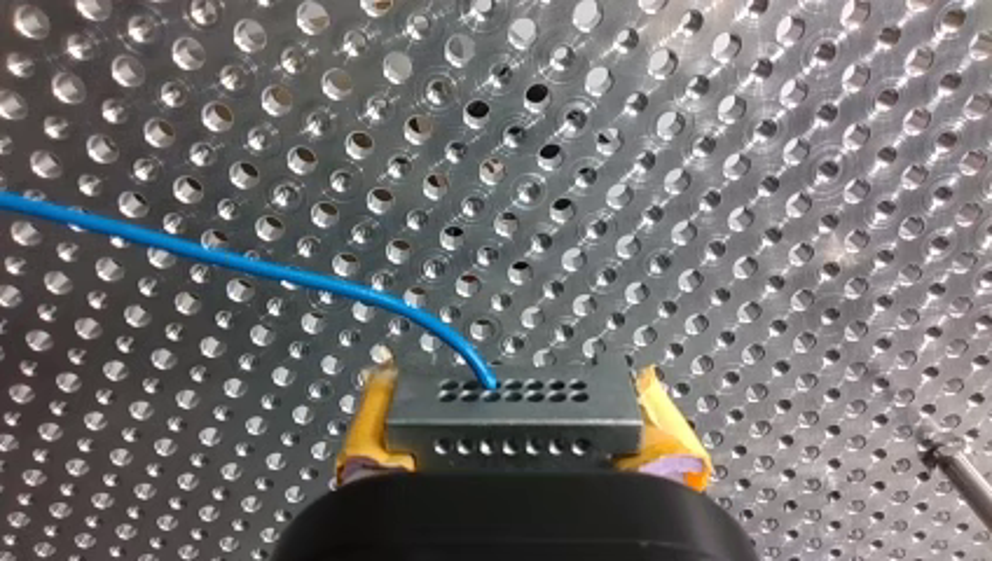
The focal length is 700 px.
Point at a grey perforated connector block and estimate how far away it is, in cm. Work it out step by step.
Location: (555, 421)
Opposite edges: (388, 418), (639, 412)
Apparent size = √((639 - 388)² + (418 - 412)²) = 251 px
Actual size ≈ 4.0 cm
Distance from the camera = focal length × actual size / apparent size = 700 × 4.0 / 251 = 11.2 cm
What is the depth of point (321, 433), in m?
0.293
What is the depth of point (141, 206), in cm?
24.2
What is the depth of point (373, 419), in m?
0.119
